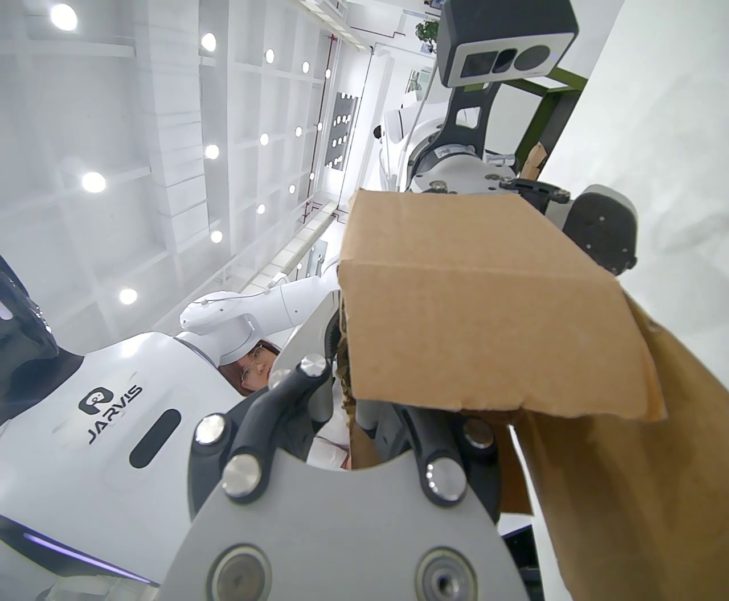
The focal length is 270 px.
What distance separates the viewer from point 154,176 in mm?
3523

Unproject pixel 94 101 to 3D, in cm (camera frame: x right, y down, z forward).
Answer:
(-269.1, -191.6, 259.4)

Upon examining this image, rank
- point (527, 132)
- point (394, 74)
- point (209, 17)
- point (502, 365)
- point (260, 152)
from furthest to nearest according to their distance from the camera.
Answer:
1. point (394, 74)
2. point (260, 152)
3. point (209, 17)
4. point (527, 132)
5. point (502, 365)

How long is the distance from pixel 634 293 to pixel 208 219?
511.4 centimetres

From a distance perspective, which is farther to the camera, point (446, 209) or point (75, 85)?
point (75, 85)

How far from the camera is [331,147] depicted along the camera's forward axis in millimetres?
6541

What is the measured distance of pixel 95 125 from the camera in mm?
2685

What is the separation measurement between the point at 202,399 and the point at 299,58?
6469mm

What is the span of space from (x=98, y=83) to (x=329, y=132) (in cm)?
463.9

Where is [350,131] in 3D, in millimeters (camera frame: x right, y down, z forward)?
(-85, -3642, 6351)

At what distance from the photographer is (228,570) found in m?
0.042

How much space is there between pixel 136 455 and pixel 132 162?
4147mm

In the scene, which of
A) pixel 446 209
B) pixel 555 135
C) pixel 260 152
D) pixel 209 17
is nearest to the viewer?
pixel 446 209

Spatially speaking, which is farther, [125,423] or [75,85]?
[75,85]

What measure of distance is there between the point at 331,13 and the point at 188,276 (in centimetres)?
496.3

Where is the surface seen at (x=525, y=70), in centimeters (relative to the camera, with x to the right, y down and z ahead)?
(9.9, -12.2, 14.4)

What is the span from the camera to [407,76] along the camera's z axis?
537.1 centimetres

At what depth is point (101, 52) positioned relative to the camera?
95.42 inches

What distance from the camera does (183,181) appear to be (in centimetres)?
378.7

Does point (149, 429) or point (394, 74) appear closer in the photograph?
point (149, 429)

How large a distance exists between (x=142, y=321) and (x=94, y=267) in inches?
41.53

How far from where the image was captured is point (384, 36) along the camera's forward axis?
5121mm

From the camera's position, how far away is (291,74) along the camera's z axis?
490.7 cm
